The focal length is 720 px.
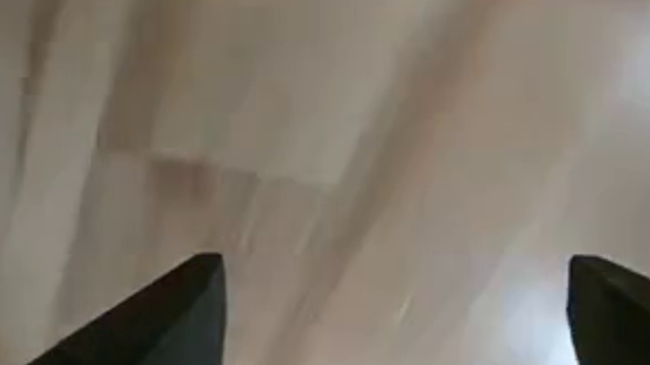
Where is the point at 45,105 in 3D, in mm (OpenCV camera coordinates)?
(-44, -12, 114)

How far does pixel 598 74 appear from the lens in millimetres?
134

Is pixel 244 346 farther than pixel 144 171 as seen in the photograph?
Yes

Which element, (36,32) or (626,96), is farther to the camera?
(626,96)

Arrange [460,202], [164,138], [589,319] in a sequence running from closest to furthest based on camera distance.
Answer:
[589,319] → [164,138] → [460,202]

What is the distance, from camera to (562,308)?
0.176m

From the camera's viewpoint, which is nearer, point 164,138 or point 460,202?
point 164,138

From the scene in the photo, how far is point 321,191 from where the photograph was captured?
137 millimetres

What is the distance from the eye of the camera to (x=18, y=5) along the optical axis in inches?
4.07

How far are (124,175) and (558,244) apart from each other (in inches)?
3.76

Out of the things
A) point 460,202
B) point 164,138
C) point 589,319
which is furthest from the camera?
point 460,202

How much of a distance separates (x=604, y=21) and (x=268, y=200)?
6.9cm

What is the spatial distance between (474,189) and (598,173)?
1.10 inches

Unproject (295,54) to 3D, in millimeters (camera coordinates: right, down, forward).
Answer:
(-5, -21, 118)

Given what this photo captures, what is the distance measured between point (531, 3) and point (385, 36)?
26mm

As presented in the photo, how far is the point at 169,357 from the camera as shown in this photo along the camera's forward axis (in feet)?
0.263

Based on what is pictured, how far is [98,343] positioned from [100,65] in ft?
0.168

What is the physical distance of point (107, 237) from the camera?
0.434 ft

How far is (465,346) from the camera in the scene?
6.96 inches

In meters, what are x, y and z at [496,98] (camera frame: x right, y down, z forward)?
(0.032, -0.016, 0.132)

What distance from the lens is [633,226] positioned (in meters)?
0.163

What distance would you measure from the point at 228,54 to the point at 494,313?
0.094 meters

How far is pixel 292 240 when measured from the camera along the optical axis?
0.143 meters
